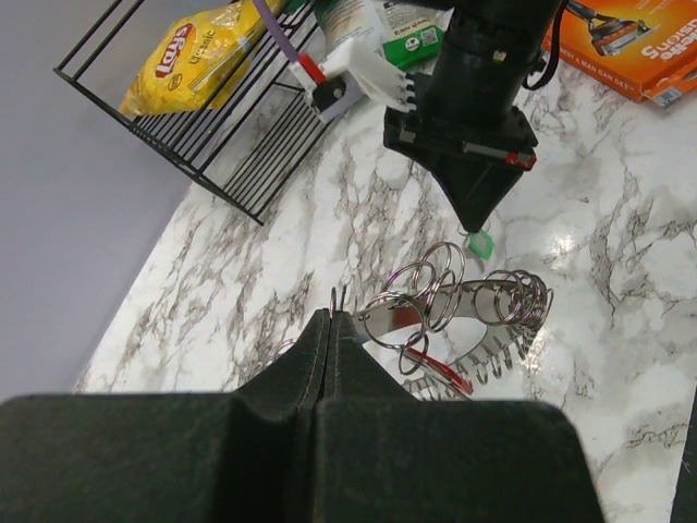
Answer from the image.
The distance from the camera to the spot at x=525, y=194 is 17.2 in.
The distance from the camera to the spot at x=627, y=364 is 13.1 in.
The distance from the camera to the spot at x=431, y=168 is 12.0 in.
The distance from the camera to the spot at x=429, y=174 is 19.8 in.
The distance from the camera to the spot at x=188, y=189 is 28.4 in.
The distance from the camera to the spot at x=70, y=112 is 22.4 in.
